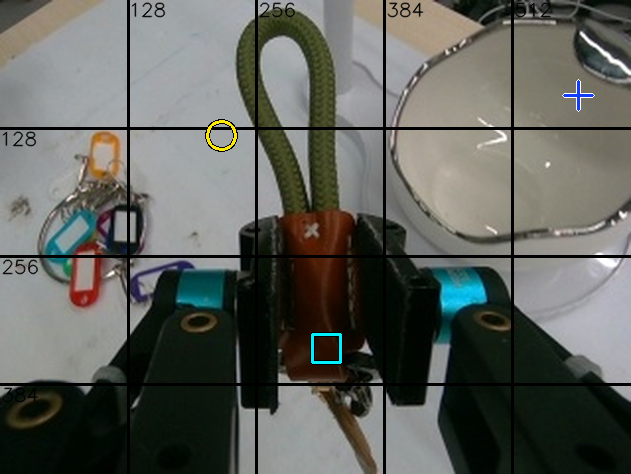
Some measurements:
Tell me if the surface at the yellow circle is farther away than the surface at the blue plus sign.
yes
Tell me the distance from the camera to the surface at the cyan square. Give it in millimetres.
97 mm
